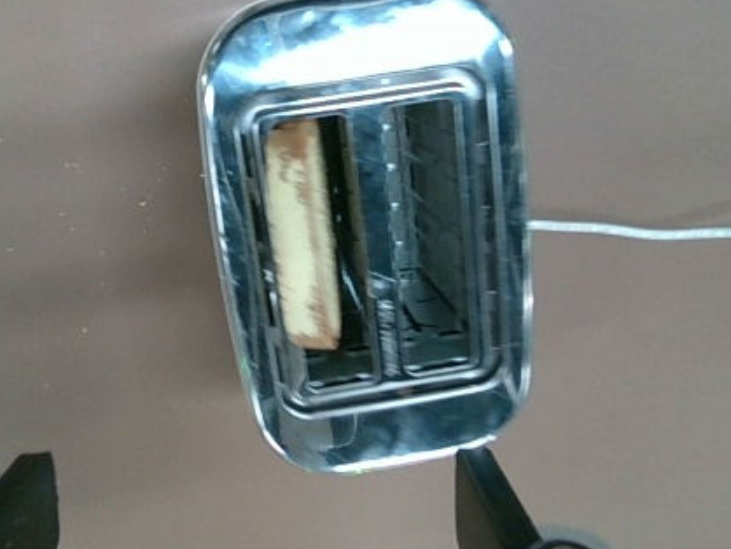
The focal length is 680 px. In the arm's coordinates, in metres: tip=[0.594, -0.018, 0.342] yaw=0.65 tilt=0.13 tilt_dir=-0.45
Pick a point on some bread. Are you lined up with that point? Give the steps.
Bread: at (301, 231)
Where the gripper would land: (254, 264)
Error right in the picture ≈ 0.022 m
Error up in the picture ≈ 0.014 m
Picture right, in the arm's axes = (cos(yaw), sin(yaw)) = (cos(0.65), sin(0.65)) = (0.796, 0.605)
Picture up, in the arm's axes = (-sin(yaw), cos(yaw)) = (-0.605, 0.796)
Move = error right · picture right + error up · picture up = 0.022 · (0.796, 0.605) + 0.014 · (-0.605, 0.796) = (0.009, 0.024) m
Target = tip + move = (0.594, -0.018) + (0.009, 0.024) = (0.603, 0.006) m
Distance to move = √(0.009² + 0.024²) = 0.026 m
Lined up (within 0.02 m)? 0.026 ≥ 0.02, so no
